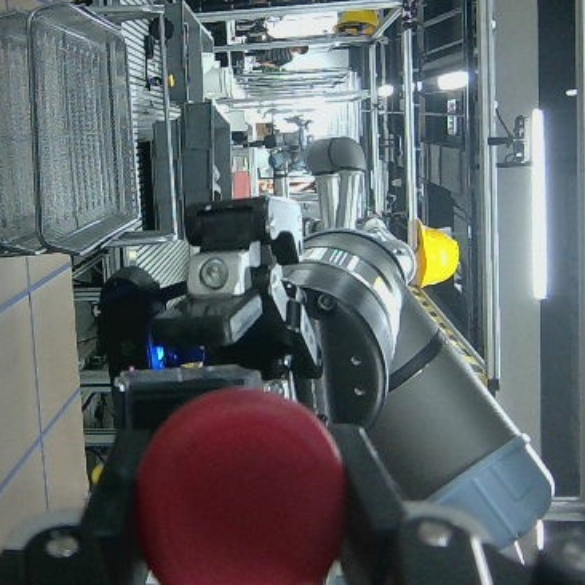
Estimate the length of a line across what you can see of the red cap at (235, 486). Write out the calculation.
Physical size ≈ 3.2 cm
Endpoints: (138, 486), (346, 486)
Apparent size = 346 − 138 = 208 px
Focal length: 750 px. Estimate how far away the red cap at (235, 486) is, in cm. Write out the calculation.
Distance = focal length × physical size / apparent size = 750 × 3.2 / 208 = 11.5 cm
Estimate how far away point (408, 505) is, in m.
0.103
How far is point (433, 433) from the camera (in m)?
0.391
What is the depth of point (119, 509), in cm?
10.9
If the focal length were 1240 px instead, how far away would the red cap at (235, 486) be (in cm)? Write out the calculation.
Distance = focal length × physical size / apparent size = 1240 × 3.2 / 208 = 19.1 cm
